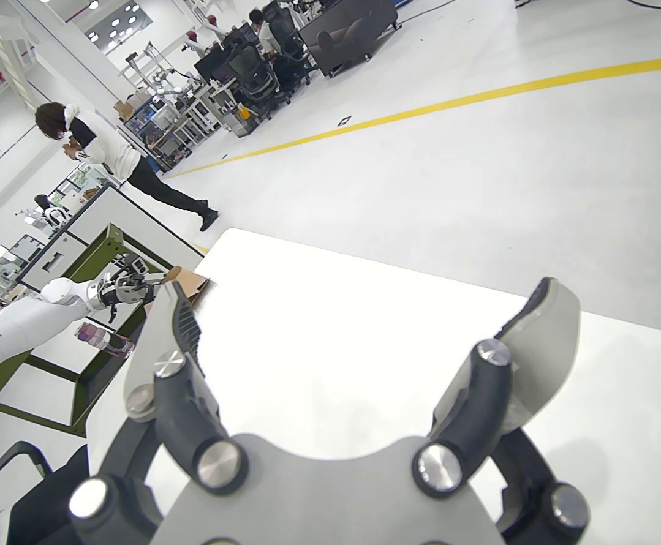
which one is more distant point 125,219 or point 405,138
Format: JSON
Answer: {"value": "point 405,138"}
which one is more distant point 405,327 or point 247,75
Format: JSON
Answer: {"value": "point 247,75"}
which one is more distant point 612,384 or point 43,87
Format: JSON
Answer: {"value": "point 43,87"}
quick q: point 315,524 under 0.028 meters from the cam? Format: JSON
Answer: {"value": false}
